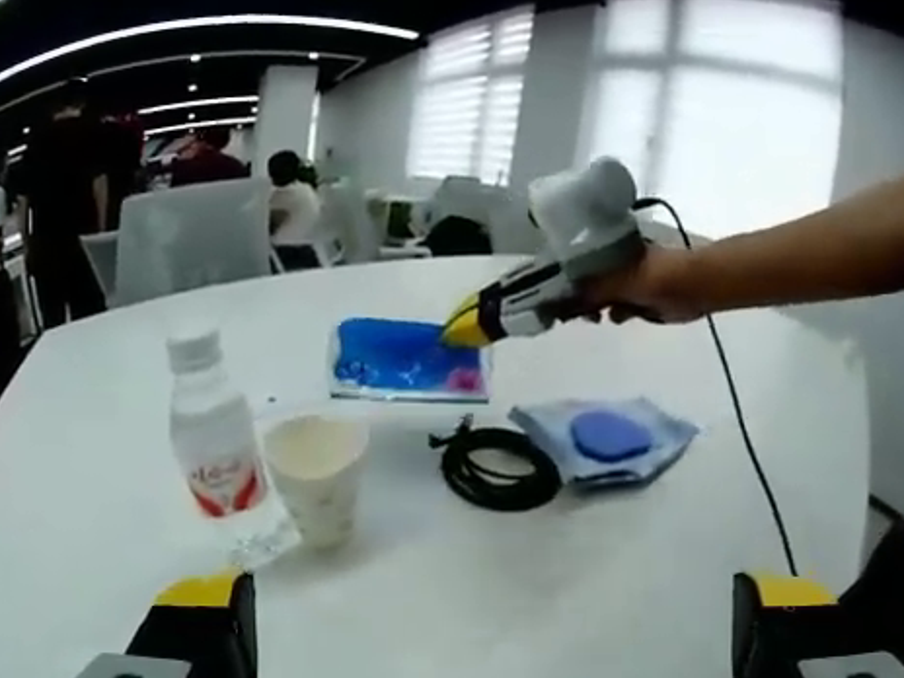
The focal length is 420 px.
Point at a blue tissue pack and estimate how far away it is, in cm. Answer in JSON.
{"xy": [382, 357], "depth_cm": 36.1}
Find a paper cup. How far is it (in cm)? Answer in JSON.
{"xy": [314, 452], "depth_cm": 27.0}
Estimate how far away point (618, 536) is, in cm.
32.4
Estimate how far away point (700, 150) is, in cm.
200.9
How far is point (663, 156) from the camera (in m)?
2.205
